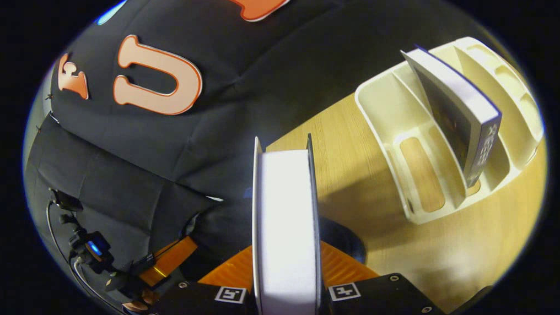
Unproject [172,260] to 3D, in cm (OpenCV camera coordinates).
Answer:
(-15.4, 16.3, 17.3)

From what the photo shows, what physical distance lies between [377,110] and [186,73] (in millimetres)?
466

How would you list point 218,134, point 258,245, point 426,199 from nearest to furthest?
point 258,245 < point 426,199 < point 218,134

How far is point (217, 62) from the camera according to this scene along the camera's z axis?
363 millimetres

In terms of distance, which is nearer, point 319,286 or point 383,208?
point 319,286

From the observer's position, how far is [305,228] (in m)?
0.095

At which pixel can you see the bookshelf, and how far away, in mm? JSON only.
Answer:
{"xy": [390, 124], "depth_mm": 322}

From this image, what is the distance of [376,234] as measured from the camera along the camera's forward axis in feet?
0.990

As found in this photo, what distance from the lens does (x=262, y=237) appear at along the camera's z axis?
0.094 m

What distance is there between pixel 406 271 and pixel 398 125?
0.353 m

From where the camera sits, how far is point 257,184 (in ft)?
0.371

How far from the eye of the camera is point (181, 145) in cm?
63.8

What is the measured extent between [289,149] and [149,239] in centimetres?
86.3

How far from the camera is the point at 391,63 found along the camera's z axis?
1.205ft

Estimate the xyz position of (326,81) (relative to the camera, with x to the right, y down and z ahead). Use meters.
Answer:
(0.132, -0.251, 0.458)

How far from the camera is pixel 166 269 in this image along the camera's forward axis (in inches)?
6.00

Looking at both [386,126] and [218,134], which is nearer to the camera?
[386,126]
